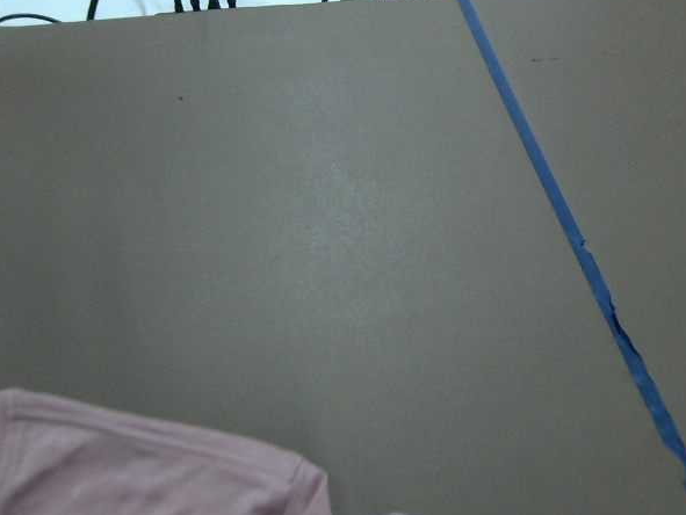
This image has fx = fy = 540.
(1) What distance separates the point at [483, 86] from the camera (cm)? Just the number.
Solution: 36.2
(2) What distance separates the point at [647, 441] from the camera (cm)? Just the number.
Solution: 26.0
(3) What's the length of the vector from the point at [572, 149] to the point at [483, 86] (cm)? Just the number.
Solution: 7.2
(4) Report the depth value at the point at [26, 175]. (in cm) Just the number.
Solution: 29.6
(5) What distance separates the point at [214, 289] from the camera (cm)? Just the number.
Solution: 27.5
